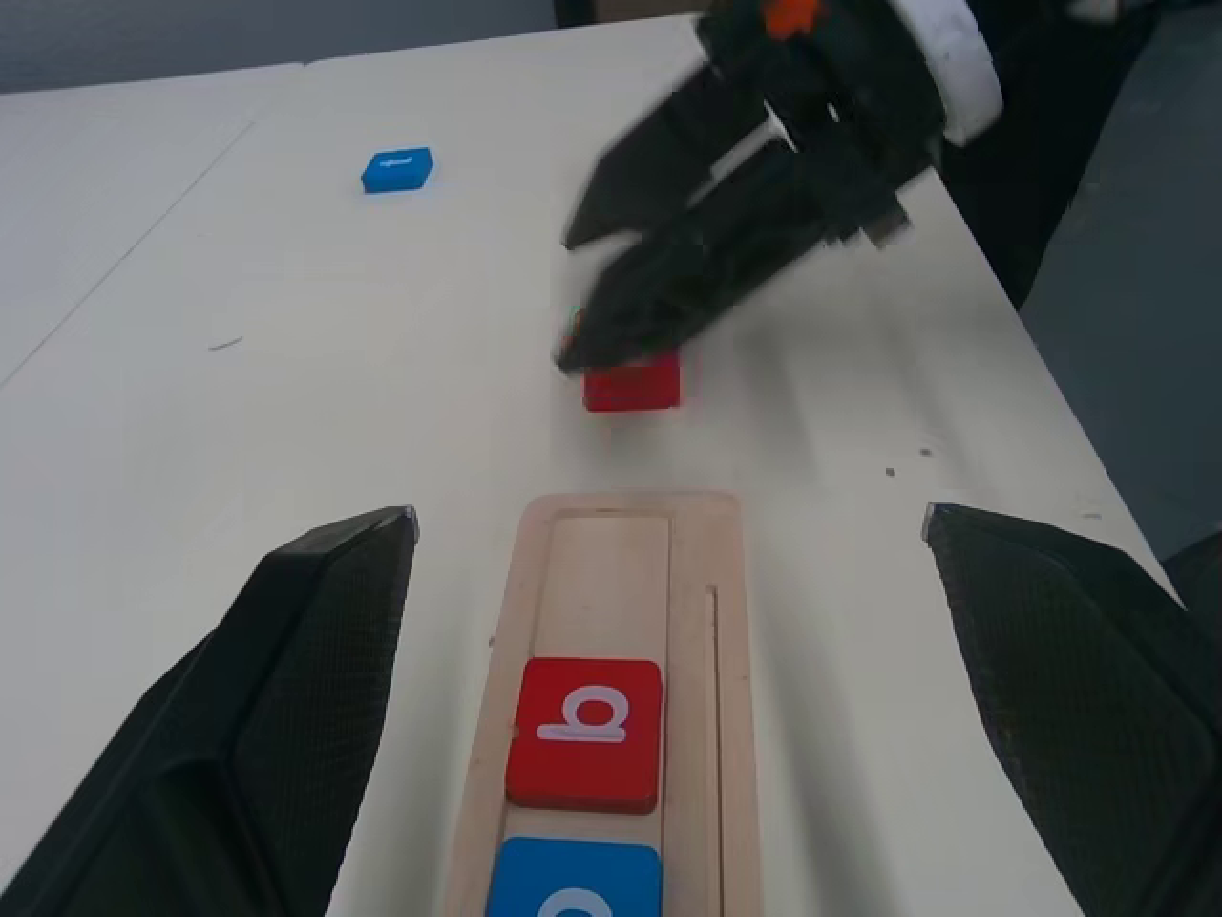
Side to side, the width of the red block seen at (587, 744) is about 1.2 in.
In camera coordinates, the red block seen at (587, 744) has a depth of 6.1 in.
